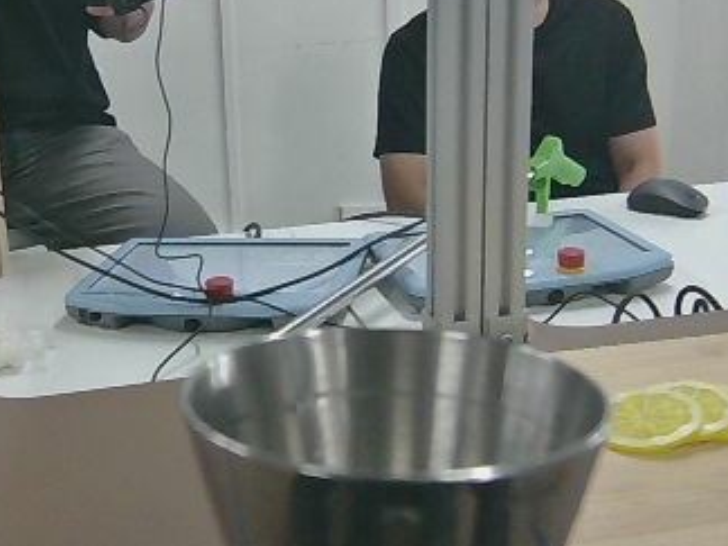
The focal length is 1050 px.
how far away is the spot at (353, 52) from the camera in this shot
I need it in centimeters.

Close to 262.4 cm.

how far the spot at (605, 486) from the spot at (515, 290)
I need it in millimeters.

It's about 208 mm.

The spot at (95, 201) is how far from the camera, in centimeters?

Around 148.4 cm.

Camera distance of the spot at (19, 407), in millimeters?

Its depth is about 654 mm.

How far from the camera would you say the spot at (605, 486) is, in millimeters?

Somewhere near 526 mm.

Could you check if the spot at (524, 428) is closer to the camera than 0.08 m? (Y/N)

N

